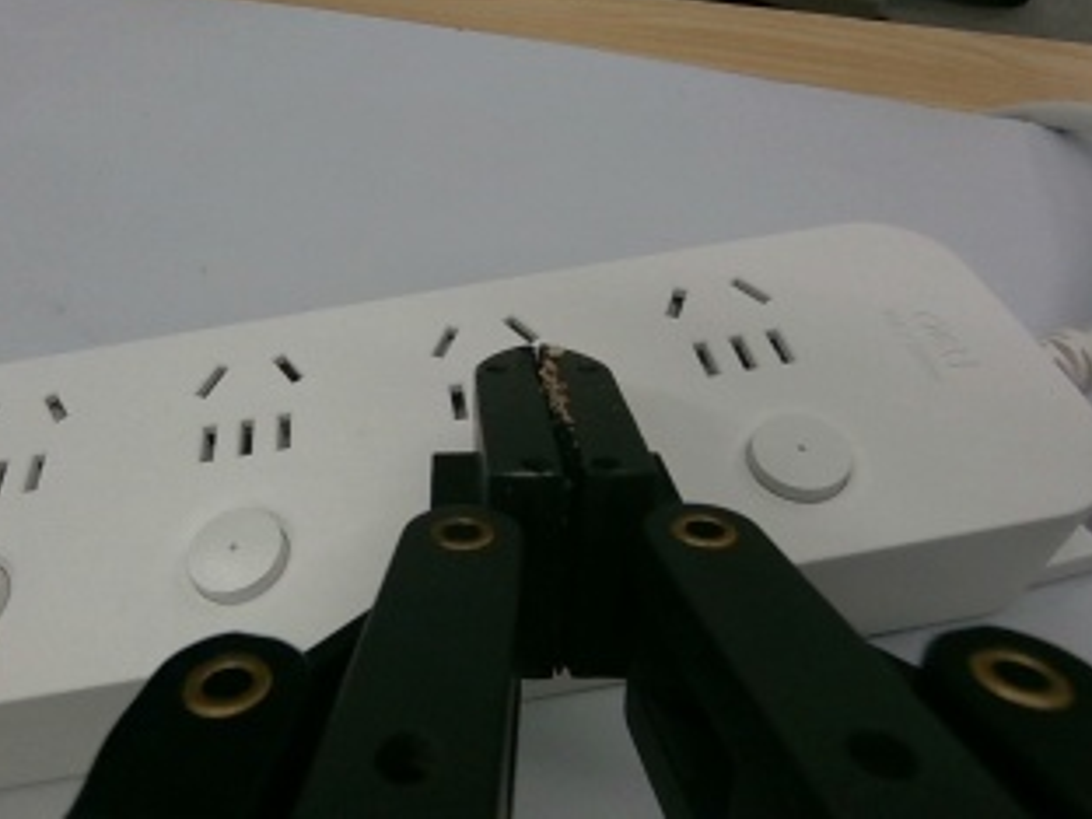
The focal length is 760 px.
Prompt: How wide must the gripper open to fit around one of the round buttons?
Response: 1.4cm

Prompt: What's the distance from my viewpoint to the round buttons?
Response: 10.9cm

